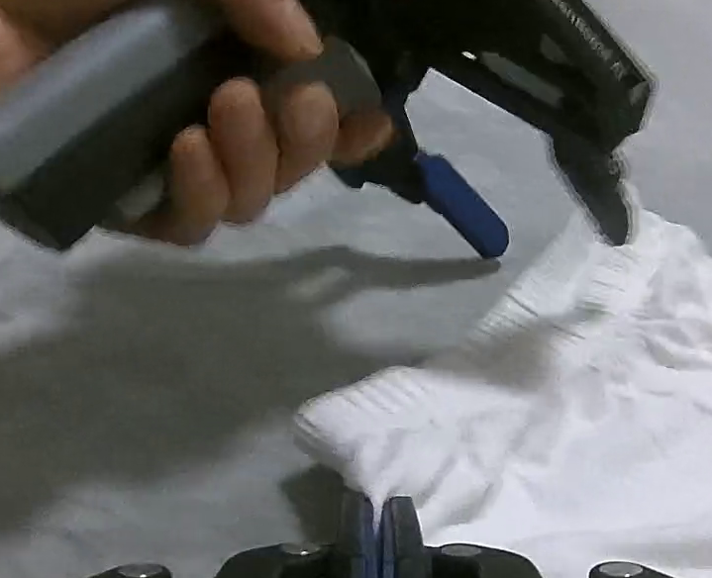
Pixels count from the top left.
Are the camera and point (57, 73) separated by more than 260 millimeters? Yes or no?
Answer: No
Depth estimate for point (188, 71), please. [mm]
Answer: 183 millimeters
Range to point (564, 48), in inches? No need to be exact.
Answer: 8 inches
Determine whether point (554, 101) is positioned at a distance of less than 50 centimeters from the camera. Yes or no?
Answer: Yes
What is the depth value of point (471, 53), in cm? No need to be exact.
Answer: 22 centimeters
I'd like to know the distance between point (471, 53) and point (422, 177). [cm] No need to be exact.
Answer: 9 centimeters
